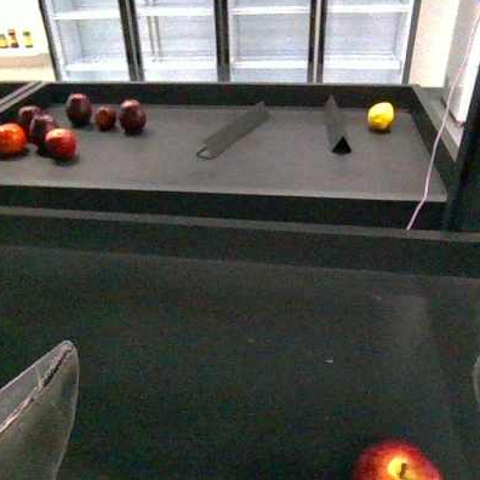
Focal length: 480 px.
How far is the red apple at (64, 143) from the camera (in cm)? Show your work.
Real size ≈ 7.7 cm
Edge pixels: (45, 143), (76, 143)
Size in the image = 76 - 45 = 31 px
Distance = focal length × real size / size in the image = 480 × 7.7 / 31 = 119.2 cm
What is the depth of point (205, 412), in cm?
57.4
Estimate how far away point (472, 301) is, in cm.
73.3
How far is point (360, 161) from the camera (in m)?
1.14
